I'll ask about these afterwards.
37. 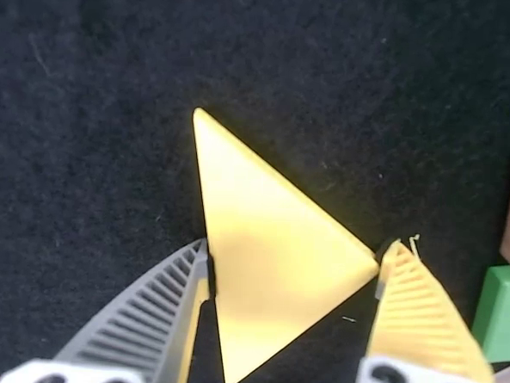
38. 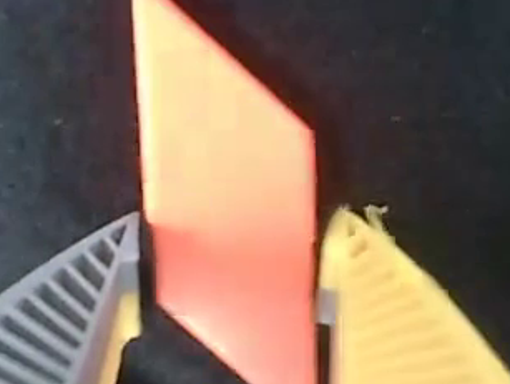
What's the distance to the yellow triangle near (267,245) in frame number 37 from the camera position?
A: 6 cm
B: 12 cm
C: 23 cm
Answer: B
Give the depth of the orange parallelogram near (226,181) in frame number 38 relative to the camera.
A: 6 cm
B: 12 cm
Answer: B
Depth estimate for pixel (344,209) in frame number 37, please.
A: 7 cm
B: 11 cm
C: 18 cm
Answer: B
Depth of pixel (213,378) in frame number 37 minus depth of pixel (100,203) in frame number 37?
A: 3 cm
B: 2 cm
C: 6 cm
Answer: A
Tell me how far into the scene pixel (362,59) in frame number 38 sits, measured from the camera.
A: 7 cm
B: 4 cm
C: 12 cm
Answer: C
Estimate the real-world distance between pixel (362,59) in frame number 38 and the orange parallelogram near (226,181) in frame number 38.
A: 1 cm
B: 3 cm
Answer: B
